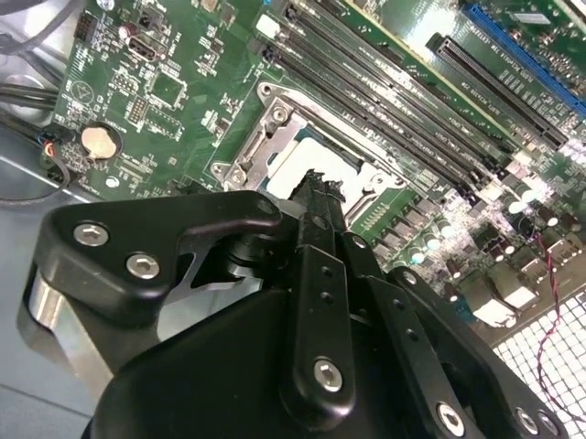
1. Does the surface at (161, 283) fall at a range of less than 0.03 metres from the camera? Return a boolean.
False
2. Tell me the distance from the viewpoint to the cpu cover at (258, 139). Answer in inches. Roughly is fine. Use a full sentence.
The z-distance from the camera to the cpu cover at (258, 139) is 8 inches.
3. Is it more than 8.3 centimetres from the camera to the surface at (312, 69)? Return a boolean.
True
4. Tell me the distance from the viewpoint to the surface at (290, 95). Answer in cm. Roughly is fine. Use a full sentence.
The camera sees the surface at (290, 95) at a depth of 19 centimetres.
